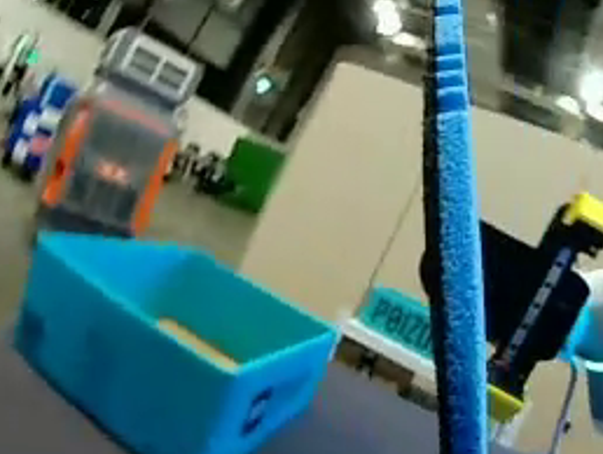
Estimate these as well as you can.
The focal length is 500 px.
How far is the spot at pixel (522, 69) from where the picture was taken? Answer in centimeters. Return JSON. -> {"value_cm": 653.9}
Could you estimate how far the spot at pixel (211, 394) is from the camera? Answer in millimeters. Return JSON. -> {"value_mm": 425}
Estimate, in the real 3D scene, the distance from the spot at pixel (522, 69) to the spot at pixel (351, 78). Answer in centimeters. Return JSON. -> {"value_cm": 489.4}
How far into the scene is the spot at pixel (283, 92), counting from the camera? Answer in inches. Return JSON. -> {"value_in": 314.5}
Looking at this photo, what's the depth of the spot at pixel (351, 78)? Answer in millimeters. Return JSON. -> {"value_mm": 2862}
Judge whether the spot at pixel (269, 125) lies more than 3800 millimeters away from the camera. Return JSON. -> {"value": true}
